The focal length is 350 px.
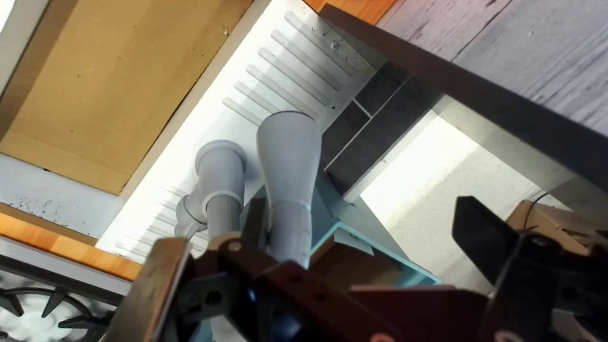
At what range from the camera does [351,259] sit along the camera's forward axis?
0.988ft

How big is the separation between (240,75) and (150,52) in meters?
0.134

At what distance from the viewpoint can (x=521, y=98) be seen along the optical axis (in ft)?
0.375

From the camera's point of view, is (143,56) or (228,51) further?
(143,56)

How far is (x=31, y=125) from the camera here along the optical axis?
1.254 ft

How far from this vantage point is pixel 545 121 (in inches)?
4.13

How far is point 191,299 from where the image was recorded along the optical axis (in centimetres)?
10.0

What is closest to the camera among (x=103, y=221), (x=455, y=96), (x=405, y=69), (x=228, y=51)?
(x=455, y=96)

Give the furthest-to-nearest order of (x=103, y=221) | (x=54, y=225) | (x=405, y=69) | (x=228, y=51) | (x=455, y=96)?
(x=103, y=221) > (x=54, y=225) > (x=228, y=51) > (x=405, y=69) > (x=455, y=96)

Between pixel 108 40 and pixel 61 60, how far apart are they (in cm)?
5.2

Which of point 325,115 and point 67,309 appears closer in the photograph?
point 325,115

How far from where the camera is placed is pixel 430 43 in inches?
8.94

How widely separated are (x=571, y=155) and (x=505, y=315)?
51 mm

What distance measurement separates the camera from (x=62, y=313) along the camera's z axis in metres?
0.376

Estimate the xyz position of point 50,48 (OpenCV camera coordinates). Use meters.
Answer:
(-0.253, -0.122, 0.349)

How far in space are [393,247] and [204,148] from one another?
19.7 cm

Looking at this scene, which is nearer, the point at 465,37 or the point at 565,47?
the point at 565,47

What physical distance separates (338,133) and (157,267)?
0.811 ft

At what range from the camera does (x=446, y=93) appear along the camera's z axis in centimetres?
14.3

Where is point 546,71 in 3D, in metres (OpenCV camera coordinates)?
(0.108, -0.044, 0.155)

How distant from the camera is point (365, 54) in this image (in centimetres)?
27.1

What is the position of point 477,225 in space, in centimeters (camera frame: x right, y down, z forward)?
(6.8, 2.1, 13.6)

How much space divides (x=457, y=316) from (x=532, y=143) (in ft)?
0.190
